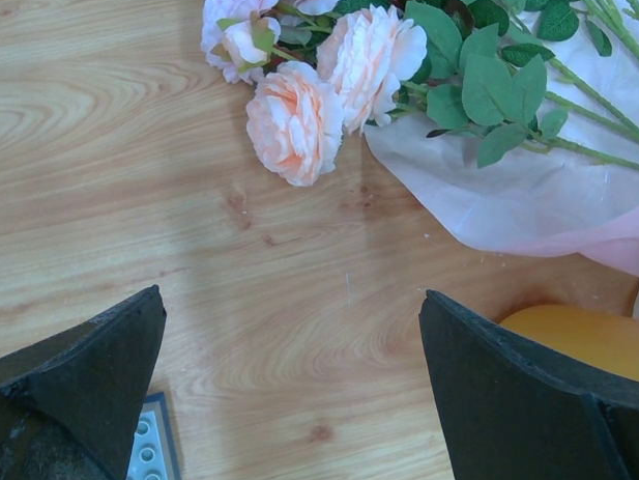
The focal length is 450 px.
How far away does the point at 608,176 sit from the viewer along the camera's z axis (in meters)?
0.36

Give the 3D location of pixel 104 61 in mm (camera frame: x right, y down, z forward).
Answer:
(-147, -122, 297)

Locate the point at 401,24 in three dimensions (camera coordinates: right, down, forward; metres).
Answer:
(0.047, -0.125, 0.263)

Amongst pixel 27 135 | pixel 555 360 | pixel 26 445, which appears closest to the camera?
pixel 26 445

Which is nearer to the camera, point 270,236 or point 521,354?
point 521,354

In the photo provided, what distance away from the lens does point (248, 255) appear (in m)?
0.31

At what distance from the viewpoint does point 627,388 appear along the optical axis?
77mm

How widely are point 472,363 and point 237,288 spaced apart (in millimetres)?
222

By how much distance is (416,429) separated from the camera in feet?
1.08

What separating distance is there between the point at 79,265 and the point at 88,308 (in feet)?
0.10

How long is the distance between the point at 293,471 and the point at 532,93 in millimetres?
301

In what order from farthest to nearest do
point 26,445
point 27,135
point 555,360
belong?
point 27,135
point 555,360
point 26,445

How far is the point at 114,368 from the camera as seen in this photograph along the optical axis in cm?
10.4

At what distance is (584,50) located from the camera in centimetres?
35.9

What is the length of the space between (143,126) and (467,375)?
27.0 cm

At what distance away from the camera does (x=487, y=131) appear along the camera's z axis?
0.986 feet

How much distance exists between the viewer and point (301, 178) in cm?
28.3

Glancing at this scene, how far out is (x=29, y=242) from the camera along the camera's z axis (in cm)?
28.4

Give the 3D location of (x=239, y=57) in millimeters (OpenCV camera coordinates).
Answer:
(-45, -101, 247)

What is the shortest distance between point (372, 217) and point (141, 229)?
0.16 metres

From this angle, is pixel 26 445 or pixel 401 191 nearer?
pixel 26 445

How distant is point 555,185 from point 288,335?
230 millimetres

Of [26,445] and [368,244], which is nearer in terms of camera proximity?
[26,445]
